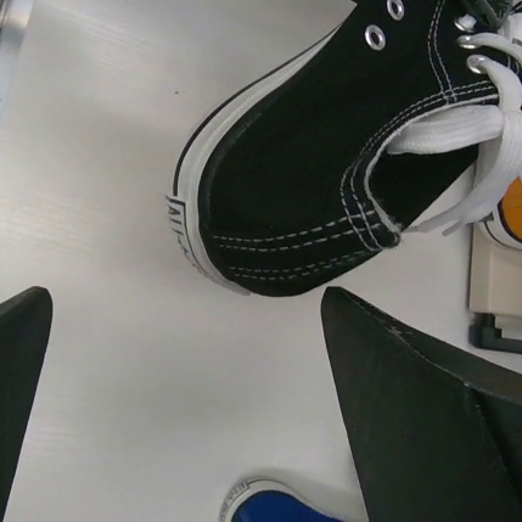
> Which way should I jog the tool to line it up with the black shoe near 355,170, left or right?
right
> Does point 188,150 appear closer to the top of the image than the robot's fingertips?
yes
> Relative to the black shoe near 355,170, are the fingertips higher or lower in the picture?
lower
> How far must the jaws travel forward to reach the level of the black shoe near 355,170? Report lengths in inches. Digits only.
1.3
